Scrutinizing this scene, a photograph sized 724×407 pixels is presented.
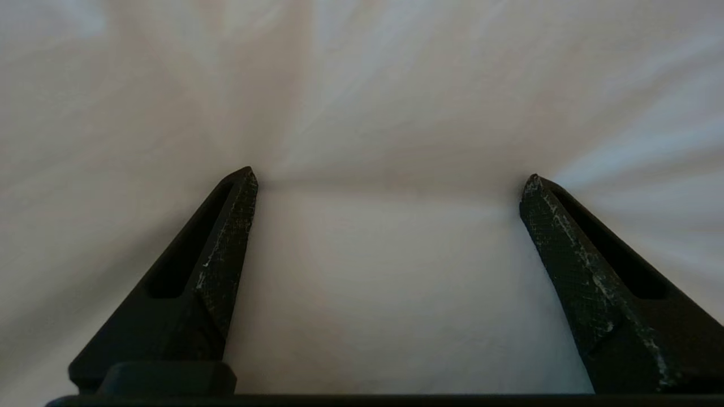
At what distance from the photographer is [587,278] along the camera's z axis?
0.085 m

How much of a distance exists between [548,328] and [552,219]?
34 mm

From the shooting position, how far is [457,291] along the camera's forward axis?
0.382 feet

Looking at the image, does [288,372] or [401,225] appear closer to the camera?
[288,372]

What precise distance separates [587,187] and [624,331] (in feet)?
0.232

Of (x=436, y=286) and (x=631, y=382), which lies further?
(x=436, y=286)

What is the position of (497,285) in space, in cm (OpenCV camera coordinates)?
(4.3, 2.6, 11.7)

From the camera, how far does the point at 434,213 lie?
0.424 feet

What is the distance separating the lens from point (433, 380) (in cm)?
10.5

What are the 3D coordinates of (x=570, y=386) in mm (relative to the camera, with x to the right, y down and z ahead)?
(58, 51, 103)

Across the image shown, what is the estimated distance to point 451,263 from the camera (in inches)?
4.76

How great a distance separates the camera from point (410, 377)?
105mm

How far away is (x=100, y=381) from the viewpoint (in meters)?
0.060

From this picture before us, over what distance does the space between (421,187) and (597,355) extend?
0.233 feet

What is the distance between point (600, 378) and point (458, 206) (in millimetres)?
65

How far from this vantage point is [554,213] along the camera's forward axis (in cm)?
9.9

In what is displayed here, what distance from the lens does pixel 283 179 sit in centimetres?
12.8

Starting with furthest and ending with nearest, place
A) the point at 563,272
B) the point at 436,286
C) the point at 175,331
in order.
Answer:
the point at 436,286 > the point at 563,272 > the point at 175,331

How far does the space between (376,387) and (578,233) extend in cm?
6.8

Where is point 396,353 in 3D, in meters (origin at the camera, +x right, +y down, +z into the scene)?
(0.010, 0.043, 0.108)

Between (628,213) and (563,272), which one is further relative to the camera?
(628,213)

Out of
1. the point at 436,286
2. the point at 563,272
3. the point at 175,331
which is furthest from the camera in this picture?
the point at 436,286
